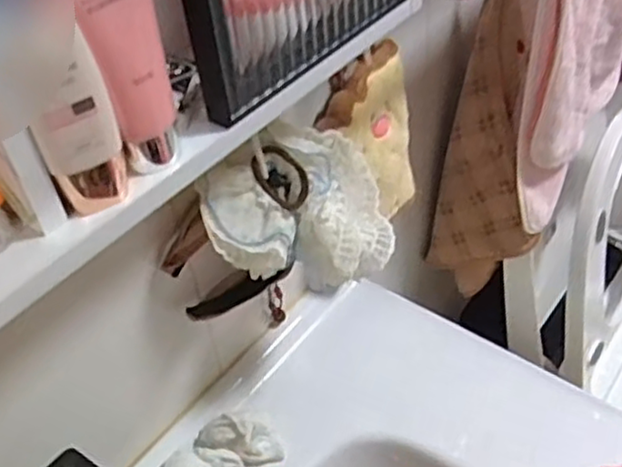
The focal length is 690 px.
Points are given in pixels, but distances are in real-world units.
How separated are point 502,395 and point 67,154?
53.9 cm

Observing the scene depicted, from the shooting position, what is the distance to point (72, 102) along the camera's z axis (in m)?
0.326

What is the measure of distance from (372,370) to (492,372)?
0.126 meters

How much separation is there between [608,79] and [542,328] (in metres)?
0.395

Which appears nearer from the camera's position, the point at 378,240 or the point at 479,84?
the point at 378,240

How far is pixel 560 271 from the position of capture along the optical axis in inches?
49.15

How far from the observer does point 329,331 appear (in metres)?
0.781

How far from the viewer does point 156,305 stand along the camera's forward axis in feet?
2.063

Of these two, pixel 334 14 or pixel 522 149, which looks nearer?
pixel 334 14

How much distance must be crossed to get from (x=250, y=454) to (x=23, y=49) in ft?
1.541

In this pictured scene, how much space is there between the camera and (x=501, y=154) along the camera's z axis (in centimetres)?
89.4

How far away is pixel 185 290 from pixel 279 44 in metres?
0.283

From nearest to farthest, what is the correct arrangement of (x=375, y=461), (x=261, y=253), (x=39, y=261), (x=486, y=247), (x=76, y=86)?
1. (x=76, y=86)
2. (x=39, y=261)
3. (x=261, y=253)
4. (x=375, y=461)
5. (x=486, y=247)

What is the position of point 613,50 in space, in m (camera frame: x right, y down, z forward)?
(0.387, -0.235, 0.891)

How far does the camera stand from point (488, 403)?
72.6 centimetres

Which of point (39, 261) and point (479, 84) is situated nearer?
point (39, 261)

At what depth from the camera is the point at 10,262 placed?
0.357 metres

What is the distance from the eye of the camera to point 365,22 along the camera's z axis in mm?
494

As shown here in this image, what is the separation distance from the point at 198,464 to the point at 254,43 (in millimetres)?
406

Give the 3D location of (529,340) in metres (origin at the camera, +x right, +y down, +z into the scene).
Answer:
(0.347, 0.170, 1.119)

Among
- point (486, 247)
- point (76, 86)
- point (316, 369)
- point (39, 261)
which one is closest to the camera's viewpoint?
point (76, 86)

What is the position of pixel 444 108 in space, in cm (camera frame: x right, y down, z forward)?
(19.8, -18.6, 103.4)

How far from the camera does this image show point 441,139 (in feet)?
3.551
